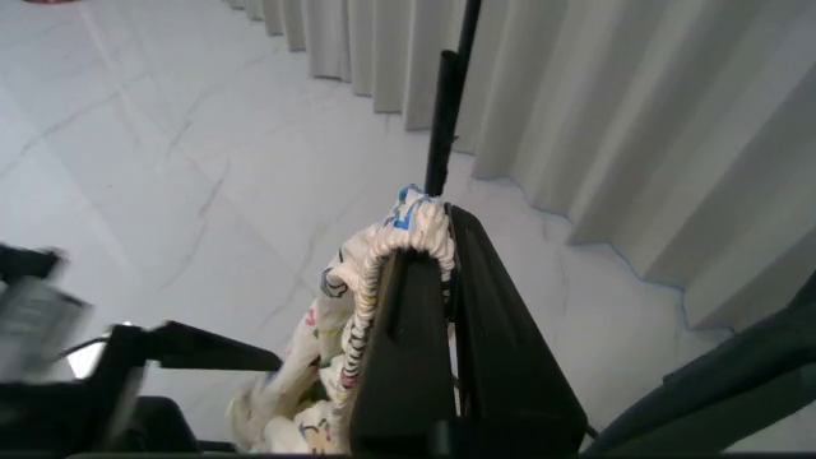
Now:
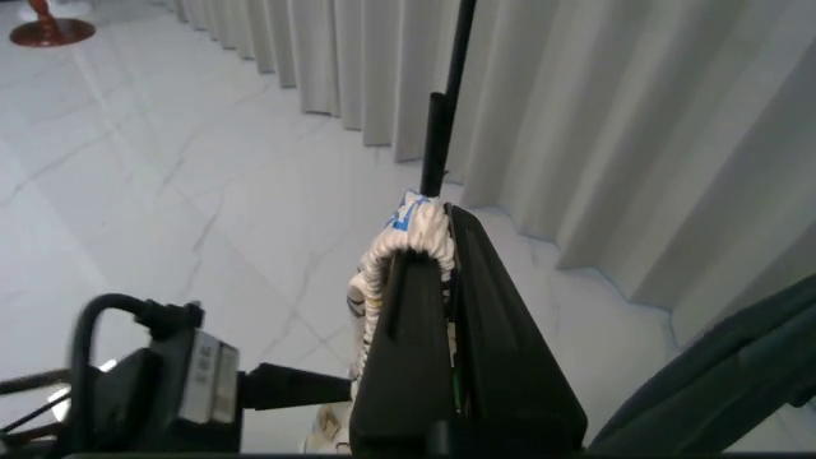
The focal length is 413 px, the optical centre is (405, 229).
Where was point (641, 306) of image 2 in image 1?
[653, 285]
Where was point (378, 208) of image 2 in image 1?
[387, 176]
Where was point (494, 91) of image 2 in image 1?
[510, 56]
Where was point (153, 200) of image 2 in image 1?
[160, 164]
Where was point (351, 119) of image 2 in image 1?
[361, 85]
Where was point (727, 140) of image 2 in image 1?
[758, 113]
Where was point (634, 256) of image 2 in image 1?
[648, 234]
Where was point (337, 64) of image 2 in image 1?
[348, 26]
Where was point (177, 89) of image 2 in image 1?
[185, 51]
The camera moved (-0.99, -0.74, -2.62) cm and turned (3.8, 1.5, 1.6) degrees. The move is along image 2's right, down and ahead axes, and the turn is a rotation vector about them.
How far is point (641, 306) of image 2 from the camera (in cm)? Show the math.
Same point in image 1: (653, 285)
Lens distortion: small
Without the rotation = (653, 285) rotated by (-3.8, -1.5, -1.6) degrees = (643, 305)
Parallax in x = 643 - 641 = 2 px, too small to triangulate
Depth by eye ≈ 129.5 cm
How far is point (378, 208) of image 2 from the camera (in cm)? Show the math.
Same point in image 1: (387, 176)
Lens distortion: small
Without the rotation = (387, 176) rotated by (-3.8, -1.5, -1.6) degrees = (375, 204)
Parallax in y = 204 - 208 = -4 px, too small to triangulate
Depth by eye ≈ 153.7 cm
